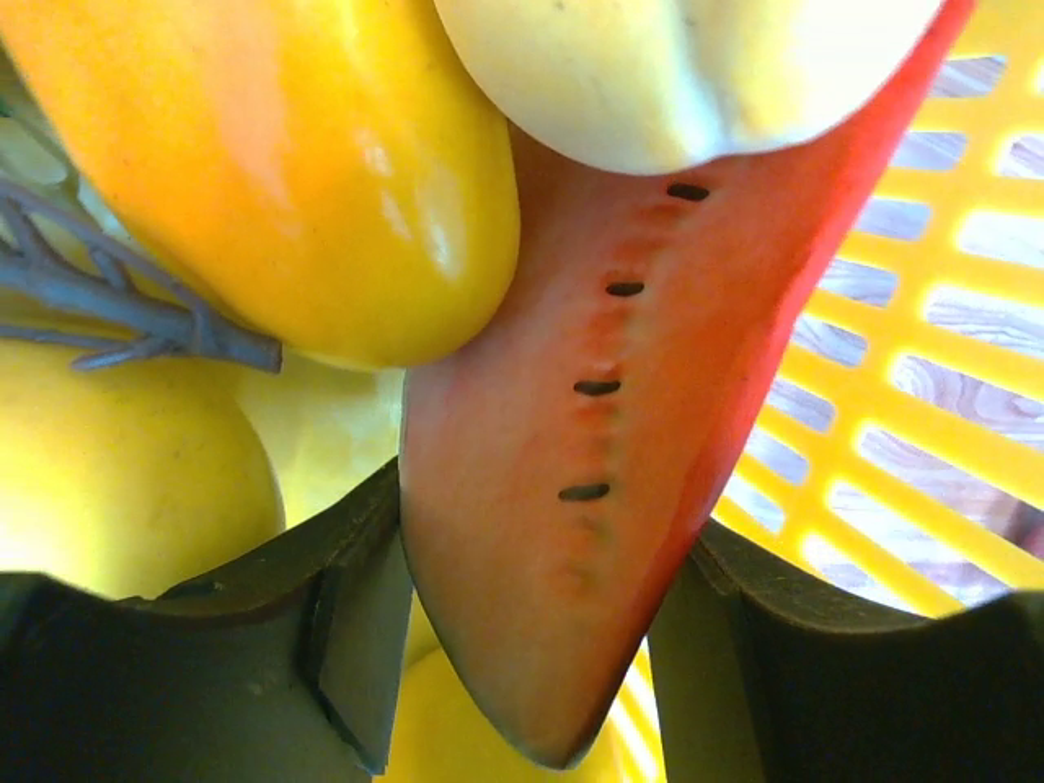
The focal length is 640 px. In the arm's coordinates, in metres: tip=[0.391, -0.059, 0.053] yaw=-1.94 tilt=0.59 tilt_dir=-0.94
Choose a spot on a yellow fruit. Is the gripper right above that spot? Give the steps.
Yellow fruit: pixel (139, 485)
Going straight down, the gripper lands at: (528, 476)
Offset right in the picture ≈ -0.072 m
Offset up in the picture ≈ 0.025 m
Picture right, in the arm's axes = (cos(yaw), sin(yaw)) = (cos(-1.94), sin(-1.94)) = (-0.361, -0.933)
Picture up, in the arm's axes = (-sin(yaw), cos(yaw)) = (0.933, -0.361)
Move = offset right · picture right + offset up · picture up = -0.072 · (-0.361, -0.933) + 0.025 · (0.933, -0.361) = (0.049, 0.058) m
Target = tip + move = (0.391, -0.059) + (0.049, 0.058) = (0.440, -0.001) m
Distance to move = √(0.049² + 0.058²) = 0.076 m
Lined up (within 0.02 m)? 0.076 ≥ 0.02, so no
